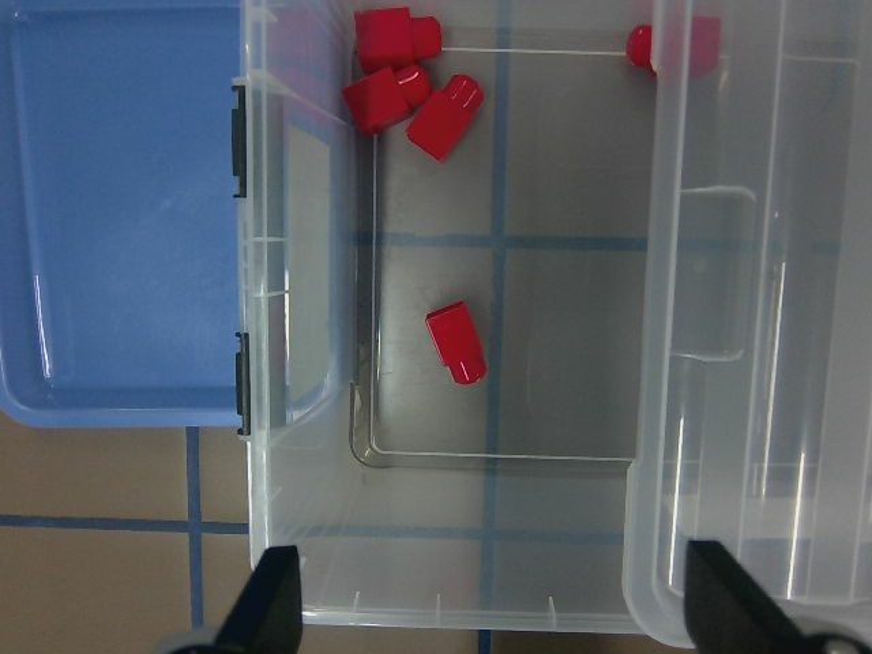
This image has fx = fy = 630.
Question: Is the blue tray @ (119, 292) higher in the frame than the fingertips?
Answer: yes

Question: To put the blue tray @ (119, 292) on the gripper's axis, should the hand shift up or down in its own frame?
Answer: up

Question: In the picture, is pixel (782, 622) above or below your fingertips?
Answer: below

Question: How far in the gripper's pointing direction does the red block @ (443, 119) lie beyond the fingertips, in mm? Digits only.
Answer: 288

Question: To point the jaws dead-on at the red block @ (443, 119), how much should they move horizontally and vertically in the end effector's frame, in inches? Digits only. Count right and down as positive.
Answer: [-0.5, -6.6]

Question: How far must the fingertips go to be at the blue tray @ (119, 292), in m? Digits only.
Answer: 0.420

